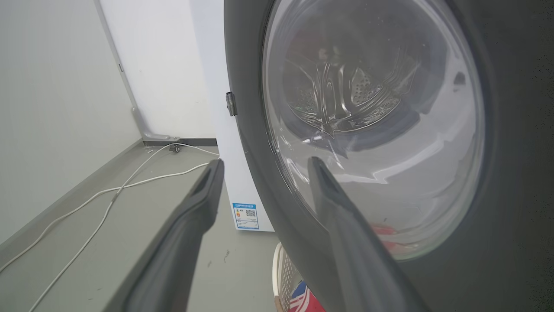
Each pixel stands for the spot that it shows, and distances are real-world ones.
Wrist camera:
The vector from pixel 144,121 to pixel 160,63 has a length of 0.357 m.
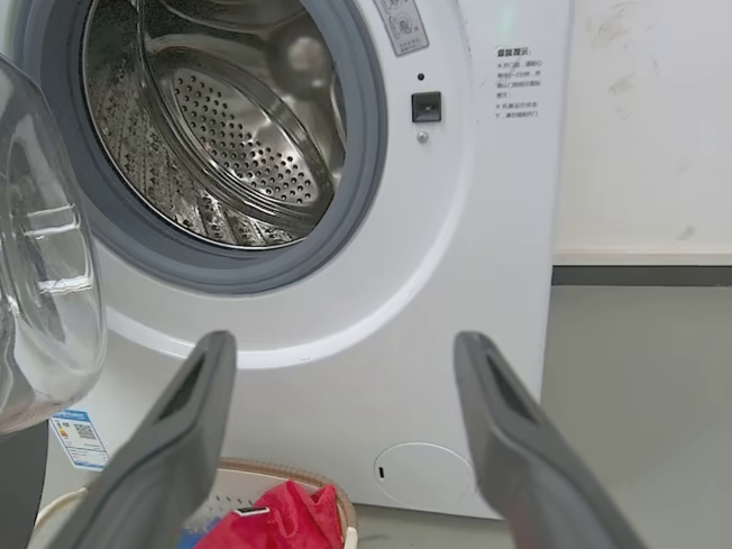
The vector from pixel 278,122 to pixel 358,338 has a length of 0.453 m.
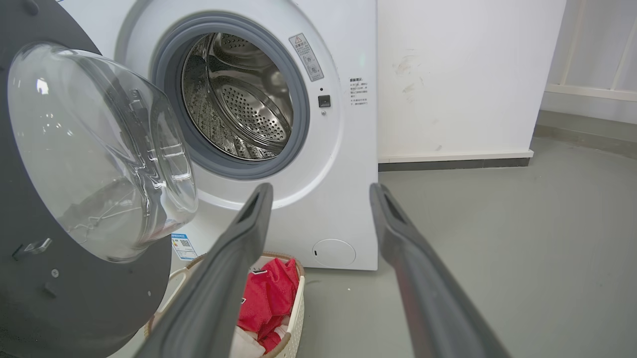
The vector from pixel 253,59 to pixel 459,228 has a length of 0.871 m.
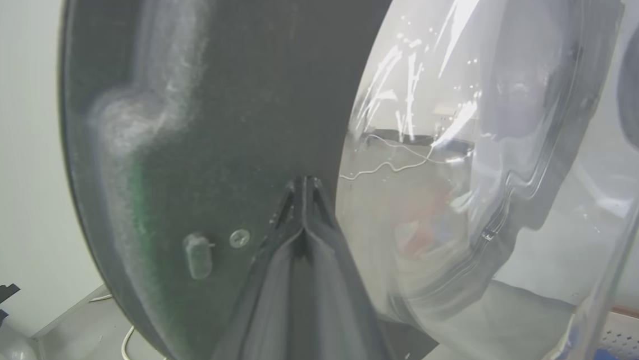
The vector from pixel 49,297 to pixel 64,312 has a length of 0.060 m.
